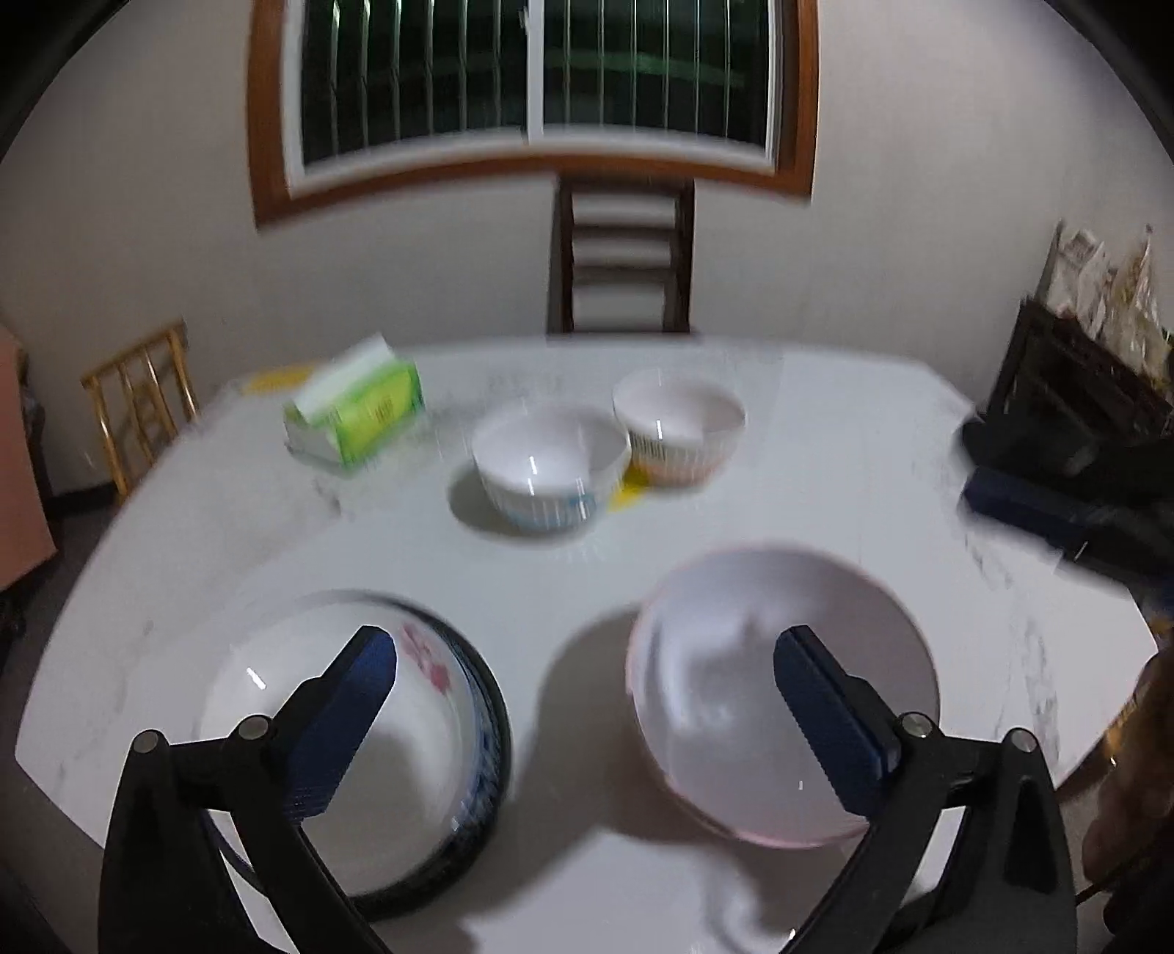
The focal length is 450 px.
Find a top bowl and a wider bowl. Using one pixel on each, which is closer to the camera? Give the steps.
Top bowl: pixel (687, 425), depth ≈ 42.7 cm
Wider bowl: pixel (552, 465), depth ≈ 38.1 cm
Comparison: 38.1 < 42.7
Closer: wider bowl
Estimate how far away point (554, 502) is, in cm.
29.2
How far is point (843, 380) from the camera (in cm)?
58.3
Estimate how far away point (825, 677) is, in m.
0.081
